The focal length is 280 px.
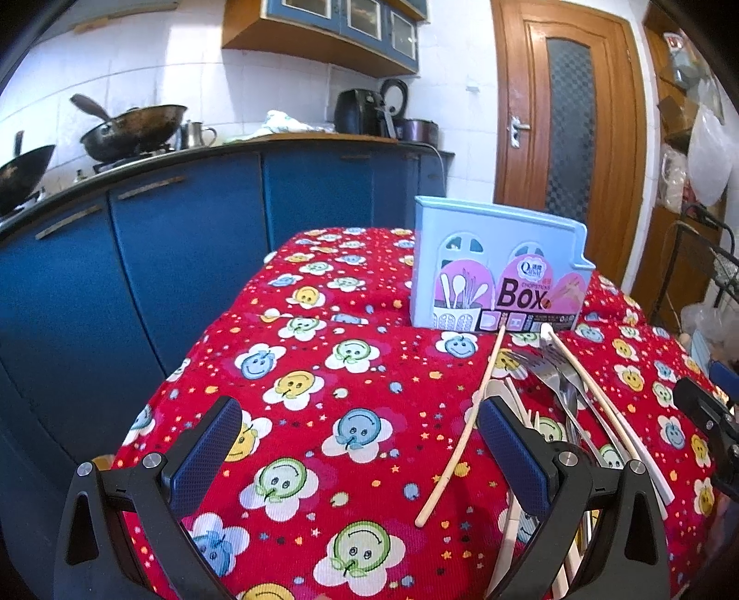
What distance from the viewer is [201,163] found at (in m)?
0.475

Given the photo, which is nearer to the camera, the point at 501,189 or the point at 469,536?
the point at 469,536

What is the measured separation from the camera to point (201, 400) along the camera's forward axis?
169 mm

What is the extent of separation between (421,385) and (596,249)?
1.584 m

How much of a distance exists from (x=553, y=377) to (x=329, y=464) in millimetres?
156

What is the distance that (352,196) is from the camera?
2.986 feet

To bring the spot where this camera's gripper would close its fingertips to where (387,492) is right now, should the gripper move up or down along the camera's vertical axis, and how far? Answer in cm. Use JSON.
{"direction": "down", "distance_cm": 5.4}

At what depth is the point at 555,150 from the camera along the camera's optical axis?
1034 mm

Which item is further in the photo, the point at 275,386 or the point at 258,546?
the point at 275,386

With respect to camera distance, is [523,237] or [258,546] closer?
[258,546]

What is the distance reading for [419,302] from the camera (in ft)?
0.820

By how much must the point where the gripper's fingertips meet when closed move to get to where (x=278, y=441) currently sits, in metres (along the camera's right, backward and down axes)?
(-0.049, -0.020, 0.039)

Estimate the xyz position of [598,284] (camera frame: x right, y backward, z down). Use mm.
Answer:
(376, -339, -51)

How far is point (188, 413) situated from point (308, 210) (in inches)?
28.58

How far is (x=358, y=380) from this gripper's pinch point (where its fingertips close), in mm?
64

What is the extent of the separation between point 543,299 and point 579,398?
10.2 centimetres

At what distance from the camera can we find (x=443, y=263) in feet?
0.732

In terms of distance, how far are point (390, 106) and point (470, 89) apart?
1.577 ft

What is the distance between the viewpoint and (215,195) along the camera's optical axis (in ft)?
1.754

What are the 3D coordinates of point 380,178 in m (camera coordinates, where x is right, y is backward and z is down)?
(0.065, -0.998, -0.524)

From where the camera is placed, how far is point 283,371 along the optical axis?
0.202m

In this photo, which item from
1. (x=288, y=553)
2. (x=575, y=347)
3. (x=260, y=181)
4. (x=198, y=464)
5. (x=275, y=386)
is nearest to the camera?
(x=198, y=464)

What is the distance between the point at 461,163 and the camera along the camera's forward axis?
4.613ft

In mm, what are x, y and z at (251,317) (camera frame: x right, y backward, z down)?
(-109, -261, 1)

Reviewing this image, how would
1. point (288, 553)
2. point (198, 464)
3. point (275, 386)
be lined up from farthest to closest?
point (275, 386) > point (288, 553) > point (198, 464)

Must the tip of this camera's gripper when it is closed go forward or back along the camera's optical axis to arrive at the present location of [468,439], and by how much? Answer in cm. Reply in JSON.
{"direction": "forward", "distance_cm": 1.9}

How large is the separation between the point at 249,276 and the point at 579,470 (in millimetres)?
750
